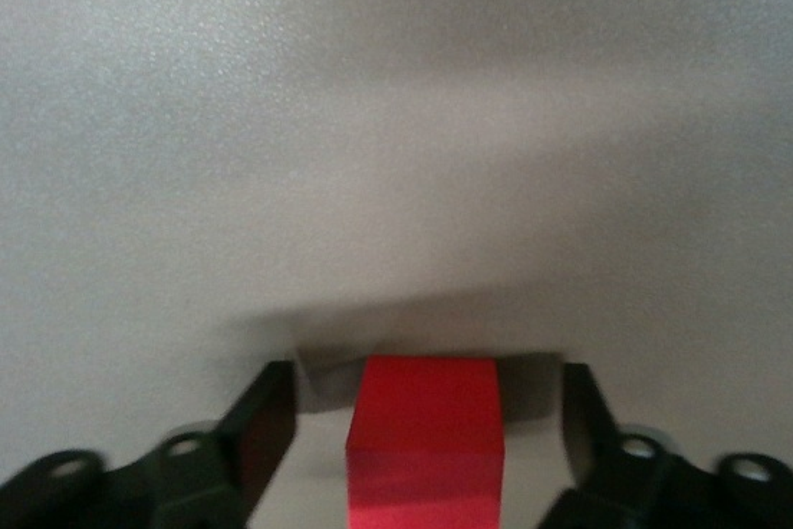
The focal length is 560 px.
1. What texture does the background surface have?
Fine, speckled grain
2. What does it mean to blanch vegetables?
Boil briefly, then cool in ice water
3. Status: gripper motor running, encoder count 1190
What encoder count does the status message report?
1190
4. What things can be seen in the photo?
A red block and two black gripper fingers are in view.
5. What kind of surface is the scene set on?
It is a plain, light greyish surface with soft shadows on it.
